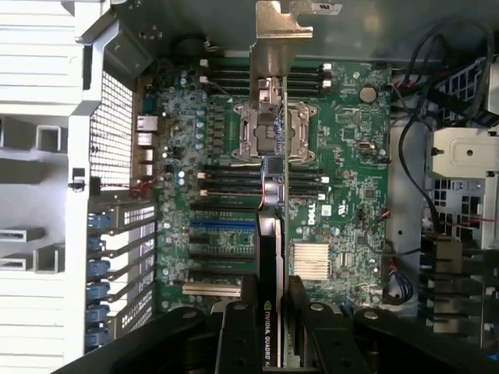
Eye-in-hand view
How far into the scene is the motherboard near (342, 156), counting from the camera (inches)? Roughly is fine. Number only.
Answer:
15
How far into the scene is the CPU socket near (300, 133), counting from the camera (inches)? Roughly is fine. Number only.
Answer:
15
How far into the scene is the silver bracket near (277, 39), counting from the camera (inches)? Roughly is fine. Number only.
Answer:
6
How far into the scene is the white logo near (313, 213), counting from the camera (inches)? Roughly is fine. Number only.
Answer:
15
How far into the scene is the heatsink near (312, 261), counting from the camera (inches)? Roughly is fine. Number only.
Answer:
15
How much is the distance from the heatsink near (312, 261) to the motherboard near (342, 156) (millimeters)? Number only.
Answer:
134
